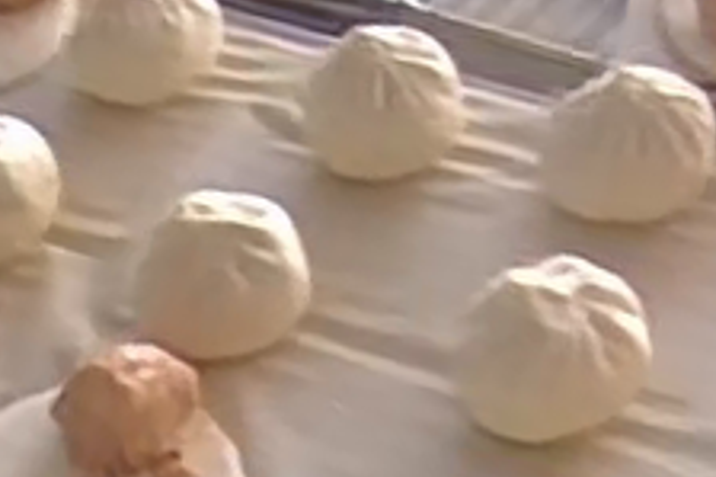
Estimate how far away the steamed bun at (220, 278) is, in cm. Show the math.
Endpoints: (130, 289), (312, 289)
True size ≈ 5.7 cm
Size in pixels = 312 - 130 = 182 px
Focal length ≈ 1960 px
Depth = focal length × true size / size in pixels = 1960 × 5.7 / 182 = 61.4 cm
